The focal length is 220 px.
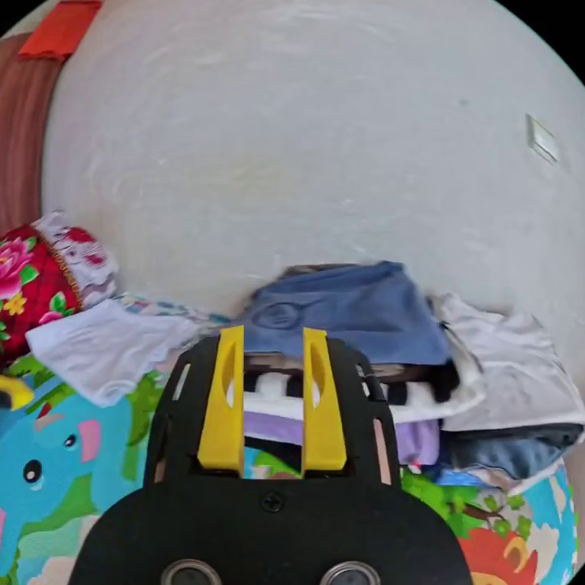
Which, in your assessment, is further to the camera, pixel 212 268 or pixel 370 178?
pixel 212 268

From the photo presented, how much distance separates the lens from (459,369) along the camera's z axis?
20.9 centimetres

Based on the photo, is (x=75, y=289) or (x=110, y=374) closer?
(x=110, y=374)

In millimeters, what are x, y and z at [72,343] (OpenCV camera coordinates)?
(-504, 92, 342)

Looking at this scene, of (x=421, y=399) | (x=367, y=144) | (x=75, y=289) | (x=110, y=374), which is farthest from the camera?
(x=75, y=289)

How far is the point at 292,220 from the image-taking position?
0.45 metres

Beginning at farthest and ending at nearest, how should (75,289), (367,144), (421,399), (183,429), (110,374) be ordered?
(75,289)
(367,144)
(110,374)
(421,399)
(183,429)

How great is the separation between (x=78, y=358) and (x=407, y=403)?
1.887ft

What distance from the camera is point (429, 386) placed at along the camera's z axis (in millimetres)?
218

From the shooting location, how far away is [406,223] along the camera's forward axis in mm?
399

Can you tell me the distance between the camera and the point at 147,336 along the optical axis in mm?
422

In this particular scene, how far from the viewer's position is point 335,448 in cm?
5.7

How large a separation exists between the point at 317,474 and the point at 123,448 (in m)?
0.31

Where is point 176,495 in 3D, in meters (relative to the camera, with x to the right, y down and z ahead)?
(-0.028, 0.048, 0.034)

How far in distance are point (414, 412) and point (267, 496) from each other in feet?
0.81

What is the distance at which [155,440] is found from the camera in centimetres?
5.1

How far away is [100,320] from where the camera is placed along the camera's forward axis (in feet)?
1.48

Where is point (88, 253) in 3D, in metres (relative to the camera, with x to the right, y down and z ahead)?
(-0.612, -0.148, 0.499)

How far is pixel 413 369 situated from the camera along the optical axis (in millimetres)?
235

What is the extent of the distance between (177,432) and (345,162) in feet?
1.54

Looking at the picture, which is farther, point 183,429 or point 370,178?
point 370,178

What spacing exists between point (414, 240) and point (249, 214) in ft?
1.12

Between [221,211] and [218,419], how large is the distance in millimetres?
498
